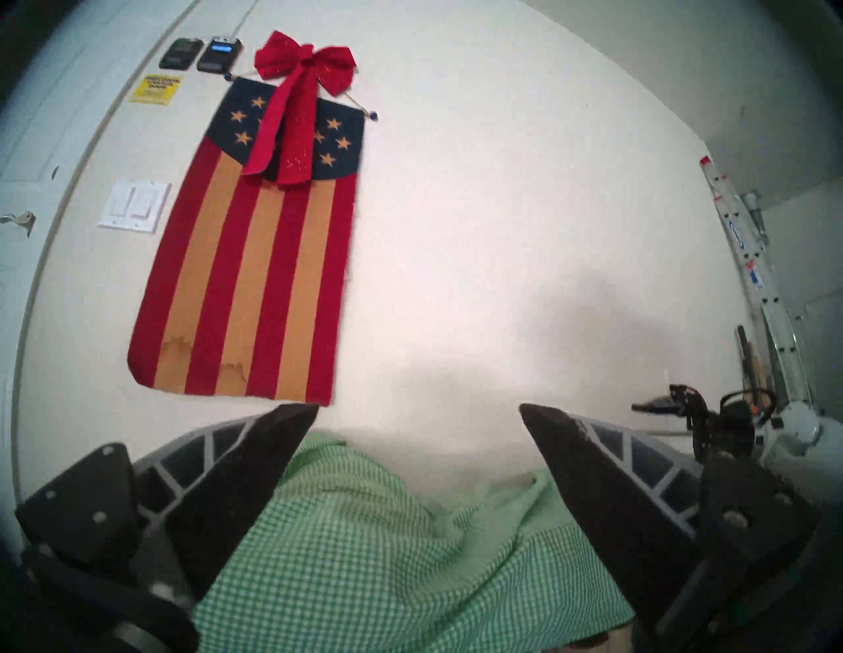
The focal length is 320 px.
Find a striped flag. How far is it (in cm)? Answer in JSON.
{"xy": [238, 316], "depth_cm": 54.4}
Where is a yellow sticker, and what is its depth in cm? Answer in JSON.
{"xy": [156, 89], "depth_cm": 56.3}
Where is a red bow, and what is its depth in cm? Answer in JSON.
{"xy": [332, 64], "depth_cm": 74.7}
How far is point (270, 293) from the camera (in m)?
0.576
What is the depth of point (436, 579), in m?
0.259
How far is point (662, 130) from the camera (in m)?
1.619
